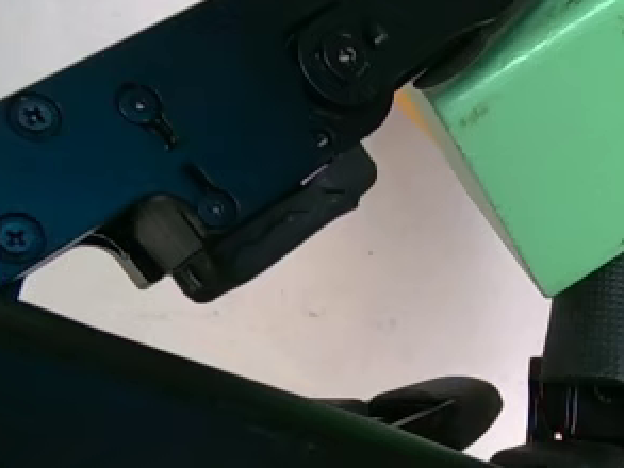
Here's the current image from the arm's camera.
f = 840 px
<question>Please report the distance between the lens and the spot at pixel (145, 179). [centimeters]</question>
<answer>8.1 centimeters</answer>
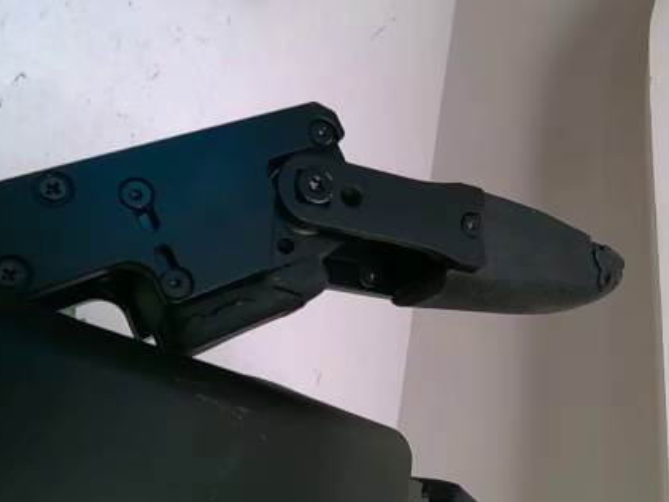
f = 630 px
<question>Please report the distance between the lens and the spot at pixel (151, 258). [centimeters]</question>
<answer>8.0 centimeters</answer>
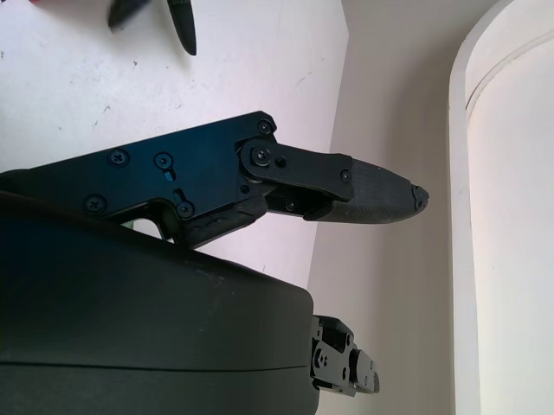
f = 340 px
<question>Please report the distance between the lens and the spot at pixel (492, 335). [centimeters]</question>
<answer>65.7 centimeters</answer>
